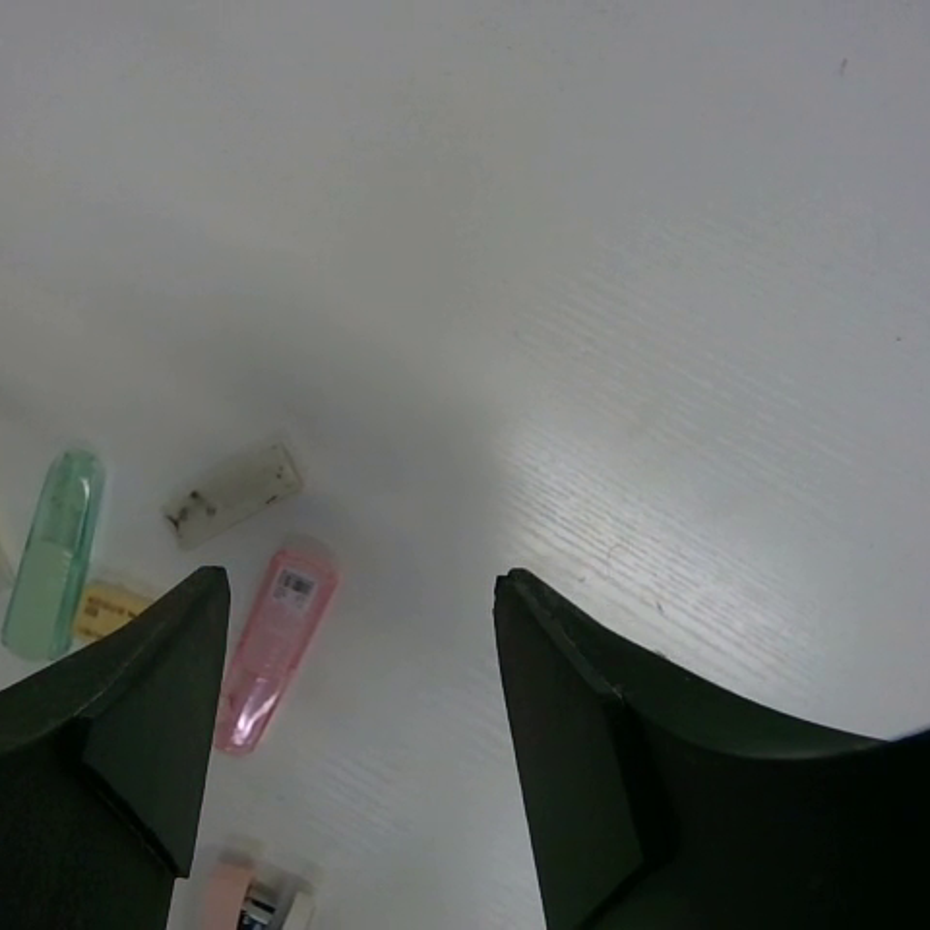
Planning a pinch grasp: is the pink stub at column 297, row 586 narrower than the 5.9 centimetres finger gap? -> Yes.
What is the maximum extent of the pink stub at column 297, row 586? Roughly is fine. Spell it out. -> Nine centimetres.
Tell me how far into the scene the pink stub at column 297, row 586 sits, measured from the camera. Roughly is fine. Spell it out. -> Twenty-nine centimetres.
